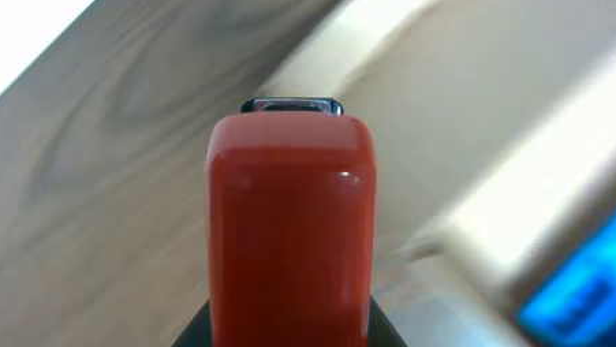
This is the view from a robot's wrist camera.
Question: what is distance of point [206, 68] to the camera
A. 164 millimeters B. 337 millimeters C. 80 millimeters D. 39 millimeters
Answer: B. 337 millimeters

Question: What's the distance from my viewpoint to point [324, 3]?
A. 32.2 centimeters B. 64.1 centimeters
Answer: A. 32.2 centimeters

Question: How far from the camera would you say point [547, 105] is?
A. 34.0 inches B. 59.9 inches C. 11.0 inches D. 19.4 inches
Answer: C. 11.0 inches

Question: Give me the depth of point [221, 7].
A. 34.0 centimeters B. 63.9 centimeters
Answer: A. 34.0 centimeters

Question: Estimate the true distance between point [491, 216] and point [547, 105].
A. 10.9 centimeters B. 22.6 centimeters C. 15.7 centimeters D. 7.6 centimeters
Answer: D. 7.6 centimeters

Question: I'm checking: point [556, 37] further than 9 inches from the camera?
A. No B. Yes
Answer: B. Yes

